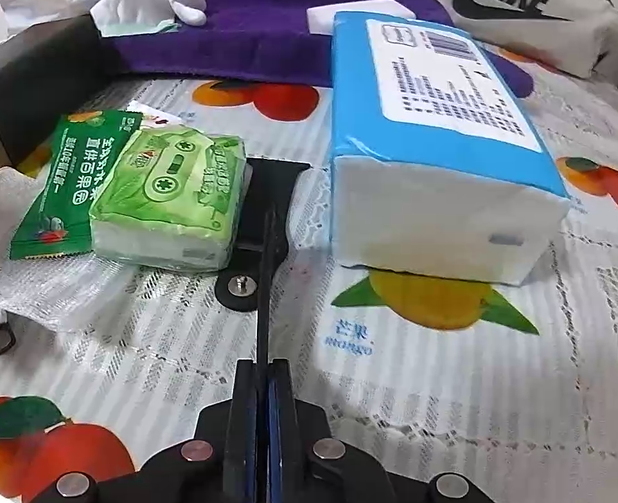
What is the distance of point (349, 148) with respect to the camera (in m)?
0.119

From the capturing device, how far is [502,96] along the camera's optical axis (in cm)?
15.2

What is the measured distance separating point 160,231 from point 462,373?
119 mm

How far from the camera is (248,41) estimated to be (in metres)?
0.236

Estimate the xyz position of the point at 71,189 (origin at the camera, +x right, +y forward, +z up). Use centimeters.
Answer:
(-11.4, 16.6, 3.2)

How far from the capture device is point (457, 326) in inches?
5.66

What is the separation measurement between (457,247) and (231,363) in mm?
93

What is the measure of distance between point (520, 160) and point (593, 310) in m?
0.089

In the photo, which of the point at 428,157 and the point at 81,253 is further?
the point at 81,253

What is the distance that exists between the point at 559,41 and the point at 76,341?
522mm

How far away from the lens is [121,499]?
5.8 cm

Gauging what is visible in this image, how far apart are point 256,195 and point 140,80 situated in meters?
0.166

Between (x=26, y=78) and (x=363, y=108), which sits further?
(x=26, y=78)

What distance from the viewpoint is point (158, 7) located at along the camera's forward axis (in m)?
0.328

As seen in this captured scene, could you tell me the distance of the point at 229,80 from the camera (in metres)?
0.257

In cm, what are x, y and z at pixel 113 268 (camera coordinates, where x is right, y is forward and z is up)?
(-7.8, 14.5, -0.6)

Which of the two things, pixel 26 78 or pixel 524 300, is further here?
pixel 26 78

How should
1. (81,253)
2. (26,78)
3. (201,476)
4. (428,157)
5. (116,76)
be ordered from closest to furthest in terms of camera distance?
(201,476) < (428,157) < (81,253) < (26,78) < (116,76)

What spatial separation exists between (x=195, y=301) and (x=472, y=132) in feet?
0.390

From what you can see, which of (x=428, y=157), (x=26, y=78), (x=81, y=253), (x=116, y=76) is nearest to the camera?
(x=428, y=157)

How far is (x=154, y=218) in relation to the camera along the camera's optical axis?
0.131m

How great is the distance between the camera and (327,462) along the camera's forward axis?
0.231 ft

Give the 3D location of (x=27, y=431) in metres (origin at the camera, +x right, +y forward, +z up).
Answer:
(-0.098, 0.103, -0.064)
